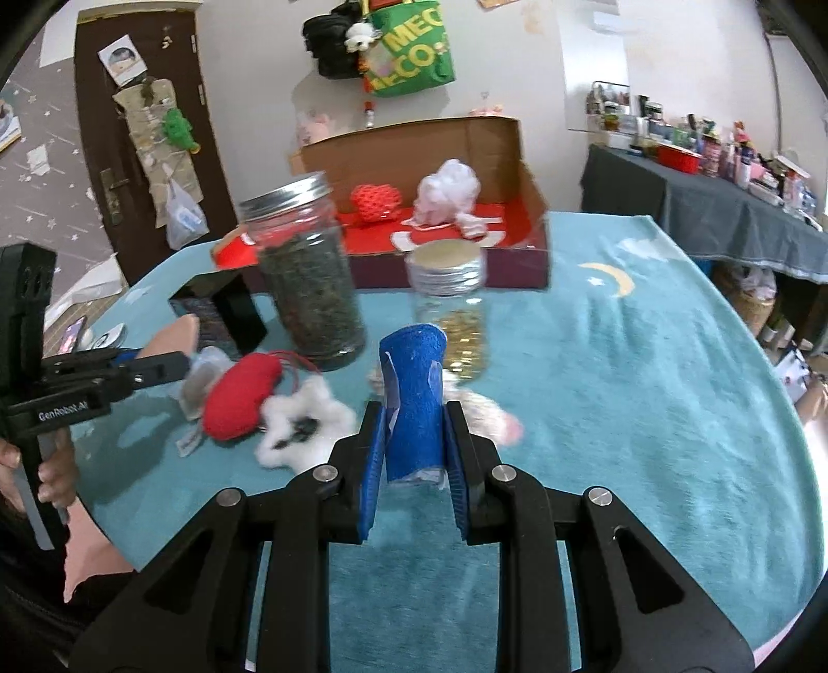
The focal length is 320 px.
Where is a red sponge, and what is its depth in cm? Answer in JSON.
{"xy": [231, 407], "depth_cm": 16.7}
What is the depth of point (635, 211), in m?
0.675
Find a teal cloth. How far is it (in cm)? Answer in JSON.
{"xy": [648, 393], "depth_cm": 15.5}
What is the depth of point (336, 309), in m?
0.200
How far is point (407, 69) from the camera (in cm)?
84.6
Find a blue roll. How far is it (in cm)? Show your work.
Location: (412, 353)
Opposite edges: (385, 402), (442, 403)
Size in the image = √((442 - 385)² + (403 - 402)²) = 57 px
True size ≈ 2.2 cm
Distance = focal length × true size / size in the image = 320 × 2.2 / 57 = 12.4 cm
